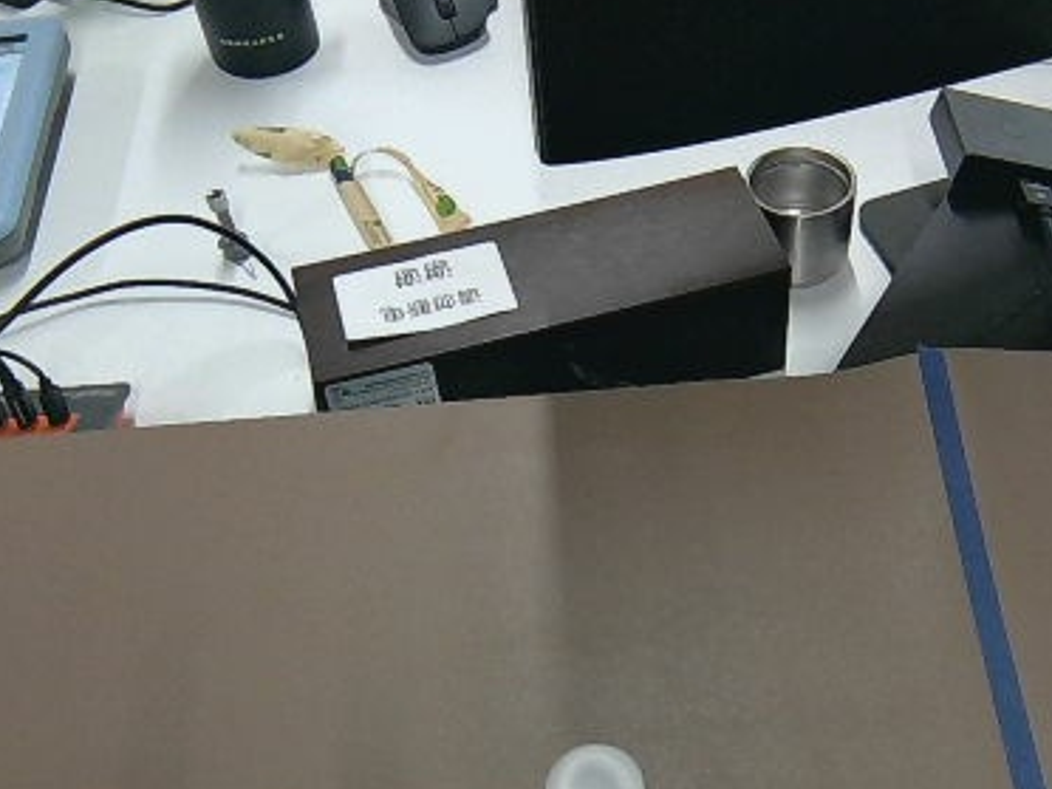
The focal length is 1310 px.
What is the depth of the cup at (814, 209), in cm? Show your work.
Physical span ~ 6.9 cm
Endpoints: (786, 147), (841, 268)
Span in the image = sqrt((841 - 786)**2 + (268 - 147)**2) = 133 px
Distance from the camera = focal length * physical span / span in the image = 1310 * 6.9 / 133 = 68.0 cm
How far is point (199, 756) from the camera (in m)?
0.44
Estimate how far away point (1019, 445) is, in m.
0.49
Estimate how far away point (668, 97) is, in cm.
54.0
